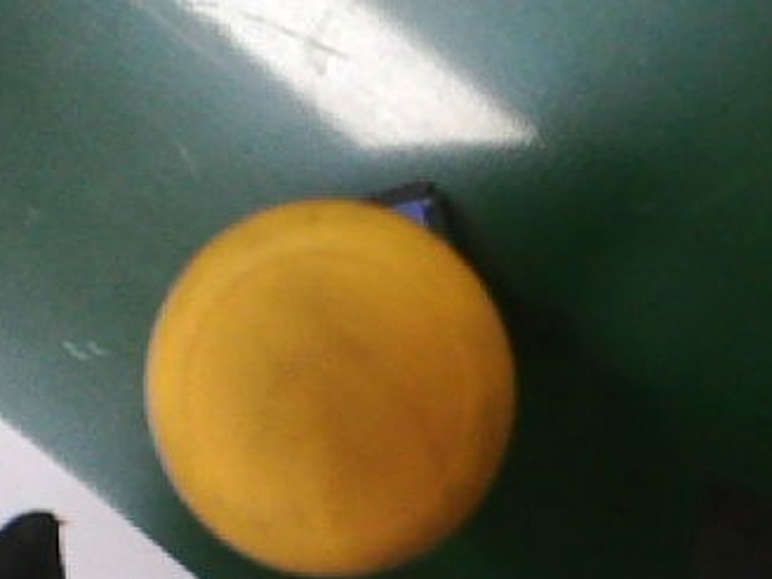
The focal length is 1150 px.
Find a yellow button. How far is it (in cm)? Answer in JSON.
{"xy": [335, 384], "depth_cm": 11.9}
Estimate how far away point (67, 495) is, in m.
0.27
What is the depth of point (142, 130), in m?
0.19
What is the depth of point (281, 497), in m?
0.12
